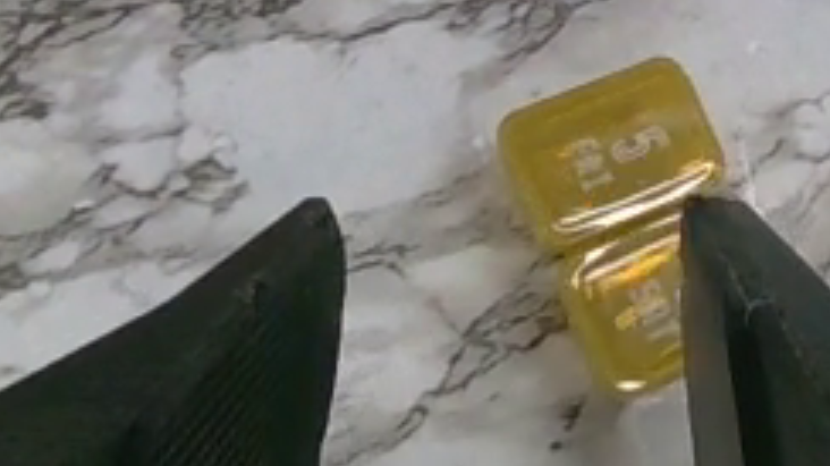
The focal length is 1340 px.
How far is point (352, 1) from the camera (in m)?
0.282
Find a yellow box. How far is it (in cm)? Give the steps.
Location: (607, 154)
Opposite edges: (515, 191), (706, 118)
Span in pixels = √((706 - 515)² + (191 - 118)²) = 204 px
True span ≈ 4.1 cm
Depth = focal length · true span / span in pixels = 1340 · 4.1 / 204 = 26.9 cm
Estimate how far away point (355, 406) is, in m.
0.257
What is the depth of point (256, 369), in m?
0.104
